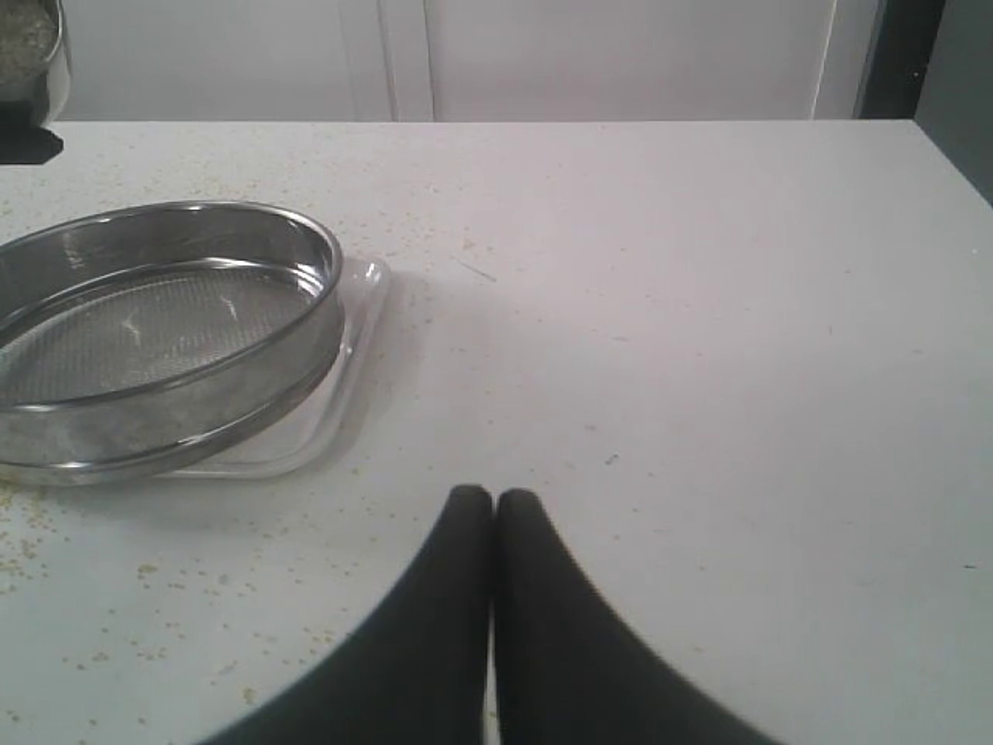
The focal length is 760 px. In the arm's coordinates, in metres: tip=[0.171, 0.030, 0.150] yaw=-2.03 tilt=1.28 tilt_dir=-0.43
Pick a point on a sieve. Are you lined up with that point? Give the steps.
Sieve: pixel (154, 332)
Where the gripper would land if lowered straight down: below the picture
Gap right in the picture ~ -0.211 m
Gap up in the picture ~ 0.284 m
Picture right, in the arm's axes = (cos(yaw), sin(yaw)) = (cos(-2.03), sin(-2.03)) = (-0.443, -0.896)
Picture up, in the arm's axes = (-sin(yaw), cos(yaw)) = (0.896, -0.443)
Move = gap right * picture right + gap up * picture up = -0.211 * (-0.443, -0.896) + 0.284 * (0.896, -0.443) = (0.348, 0.063) m
Target = tip + move = (0.171, 0.030) + (0.348, 0.063) = (0.519, 0.093) m
Distance to move = sqrt(0.348**2 + 0.063**2) = 0.354 m
Lined up (within 0.02 m)? 0.354 >= 0.02, so no
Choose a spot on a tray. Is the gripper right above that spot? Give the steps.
Tray: pixel (356, 332)
Where the gripper would land if lowered straight down: below the picture
Gap right in the picture ~ -0.092 m
Gap up in the picture ~ 0.274 m
Picture right, in the arm's axes = (cos(yaw), sin(yaw)) = (cos(-2.03), sin(-2.03)) = (-0.443, -0.896)
Picture up, in the arm's axes = (-sin(yaw), cos(yaw)) = (0.896, -0.443)
Move = gap right * picture right + gap up * picture up = -0.092 * (-0.443, -0.896) + 0.274 * (0.896, -0.443) = (0.286, -0.039) m
Target = tip + move = (0.171, 0.030) + (0.286, -0.039) = (0.457, -0.009) m
Distance to move = sqrt(0.286**2 + (-0.039)**2) = 0.289 m
Lined up (within 0.02 m)? 0.289 >= 0.02, so no
